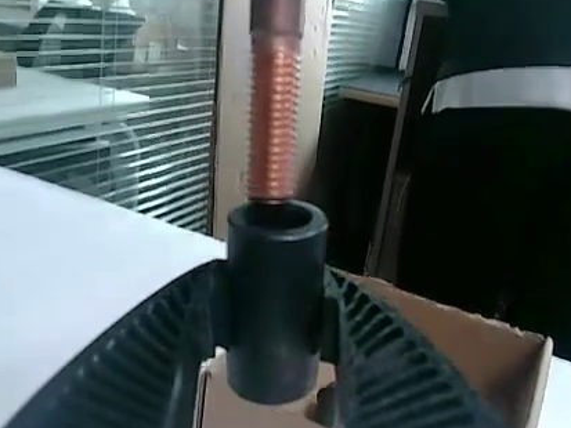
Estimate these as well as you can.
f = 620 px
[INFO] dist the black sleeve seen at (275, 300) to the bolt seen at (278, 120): 38 mm
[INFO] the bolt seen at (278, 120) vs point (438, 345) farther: point (438, 345)
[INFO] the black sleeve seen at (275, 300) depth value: 133 mm
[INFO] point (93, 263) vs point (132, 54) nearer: point (93, 263)
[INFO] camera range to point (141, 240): 567 mm
